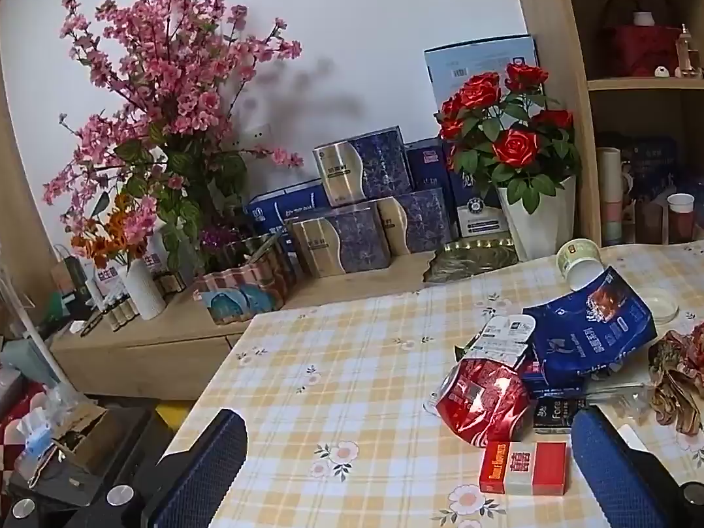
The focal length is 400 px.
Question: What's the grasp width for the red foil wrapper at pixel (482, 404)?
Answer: It's about 9 centimeters across.

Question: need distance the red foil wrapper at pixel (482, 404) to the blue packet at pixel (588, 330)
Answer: 16 centimeters

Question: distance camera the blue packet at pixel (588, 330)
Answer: It's 47 centimeters away.

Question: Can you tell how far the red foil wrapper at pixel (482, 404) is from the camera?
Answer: It's about 45 centimeters away.

